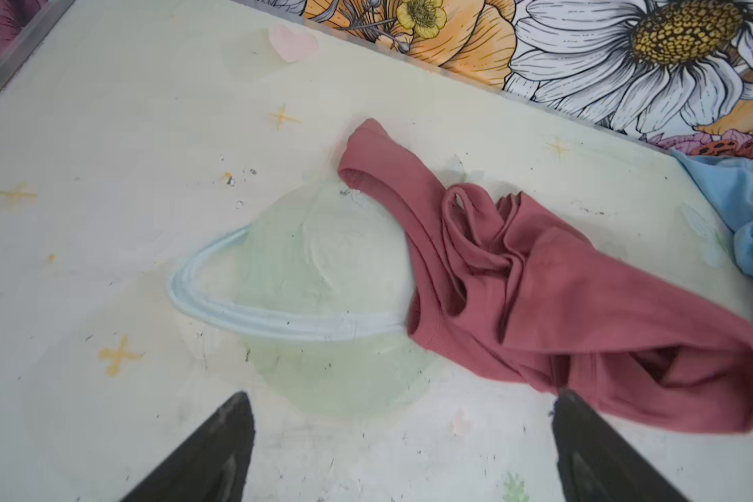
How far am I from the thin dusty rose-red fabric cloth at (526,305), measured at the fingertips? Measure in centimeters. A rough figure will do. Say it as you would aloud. Twenty-one centimetres
